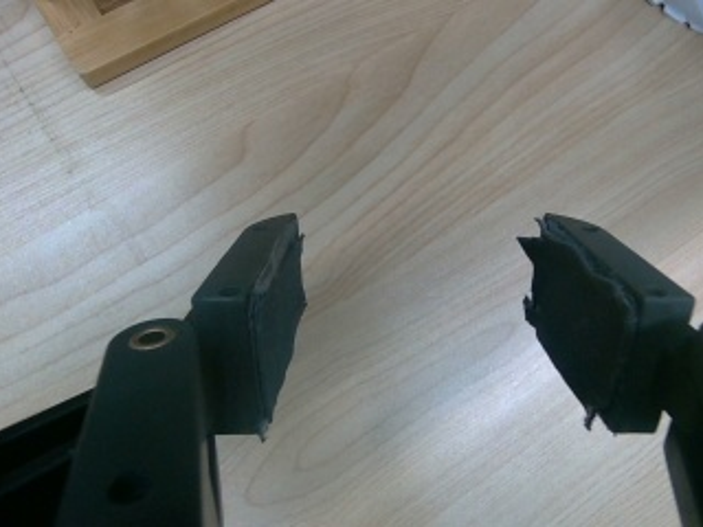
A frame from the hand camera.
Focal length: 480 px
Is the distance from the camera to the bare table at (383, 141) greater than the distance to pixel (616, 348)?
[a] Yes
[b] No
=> a
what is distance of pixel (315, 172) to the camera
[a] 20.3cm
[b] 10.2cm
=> a
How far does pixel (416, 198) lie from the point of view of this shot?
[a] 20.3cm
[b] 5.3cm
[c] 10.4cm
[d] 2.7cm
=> a
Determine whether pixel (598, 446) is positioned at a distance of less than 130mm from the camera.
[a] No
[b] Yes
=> a
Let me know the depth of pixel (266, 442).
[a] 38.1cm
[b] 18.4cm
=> b
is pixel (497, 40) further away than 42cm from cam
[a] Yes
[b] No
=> b
